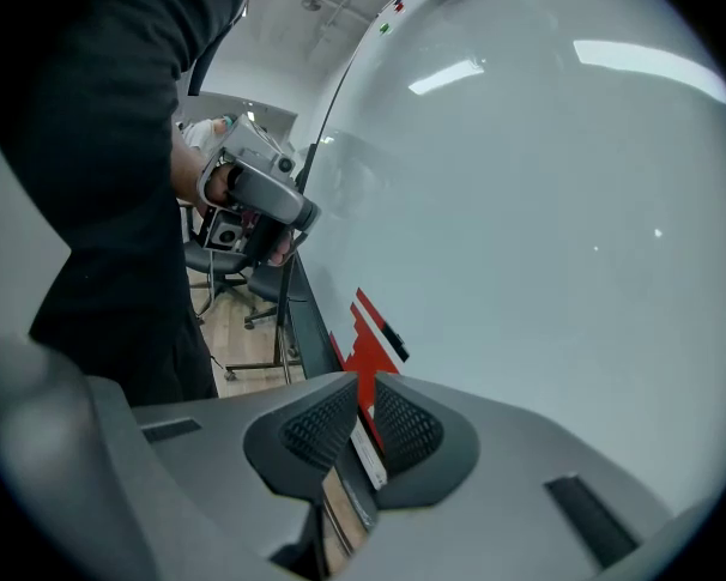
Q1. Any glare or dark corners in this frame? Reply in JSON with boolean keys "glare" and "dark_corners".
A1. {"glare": true, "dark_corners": true}

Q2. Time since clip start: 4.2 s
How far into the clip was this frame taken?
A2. 4.2 s in

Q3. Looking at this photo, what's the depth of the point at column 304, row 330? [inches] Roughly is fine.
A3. It's about 12 inches away.

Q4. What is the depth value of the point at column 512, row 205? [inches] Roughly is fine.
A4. Its depth is about 3 inches.

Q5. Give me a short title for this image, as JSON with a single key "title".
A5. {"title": "Gripper view along a whiteboard beside a person holding a device"}

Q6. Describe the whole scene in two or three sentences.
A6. A wide-angle view looks past two dark textured gripper fingers toward a glossy white board with a red item near its lower edge. On the left, a person in dark clothes holds a grey device fitted with cameras. Office chairs and a wood-look floor are visible in the background.

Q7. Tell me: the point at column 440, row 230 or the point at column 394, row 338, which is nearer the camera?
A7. It looks like the point at column 440, row 230 is nearer.

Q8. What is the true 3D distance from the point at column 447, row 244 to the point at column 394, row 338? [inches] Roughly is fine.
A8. approx 4 inches

